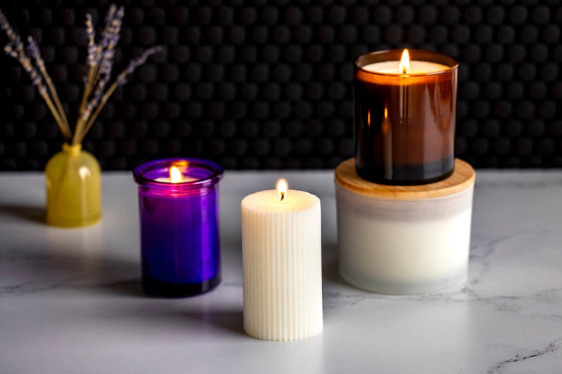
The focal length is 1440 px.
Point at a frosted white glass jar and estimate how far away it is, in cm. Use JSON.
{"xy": [404, 232], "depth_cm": 109.4}
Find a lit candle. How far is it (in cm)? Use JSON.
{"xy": [282, 263], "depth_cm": 103.4}
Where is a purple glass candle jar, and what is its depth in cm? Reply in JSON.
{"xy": [179, 226], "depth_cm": 109.7}
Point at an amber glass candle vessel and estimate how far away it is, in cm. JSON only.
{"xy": [405, 117], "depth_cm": 108.4}
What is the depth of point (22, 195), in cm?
133.7
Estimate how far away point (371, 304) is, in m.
1.10
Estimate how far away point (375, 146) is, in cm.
110.0
